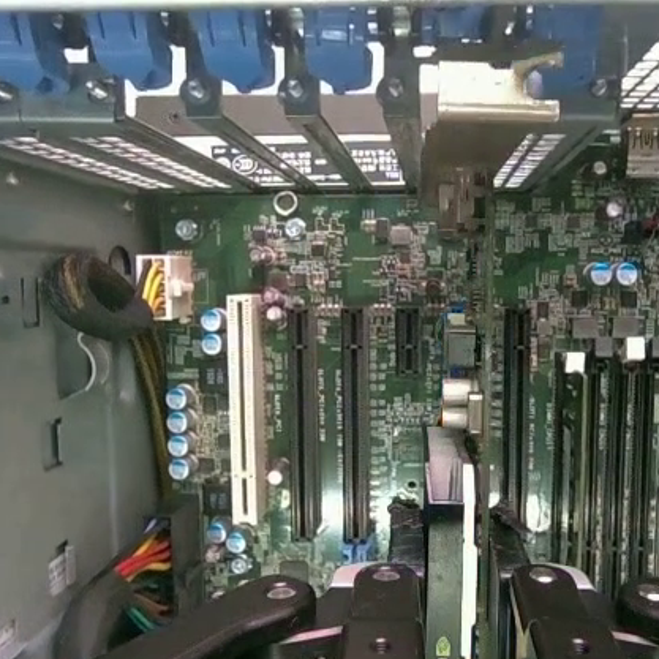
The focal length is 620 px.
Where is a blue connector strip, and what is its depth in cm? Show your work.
Location: (131, 48)
Edges: (94, 50), (171, 50)
Apparent size = 171 - 94 = 77 px
Actual size ~ 1.4 cm
Depth = focal length * actual size / apparent size = 620 * 1.4 / 77 = 11.3 cm
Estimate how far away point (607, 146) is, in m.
0.221
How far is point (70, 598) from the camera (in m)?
0.192
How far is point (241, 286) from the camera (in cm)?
23.8
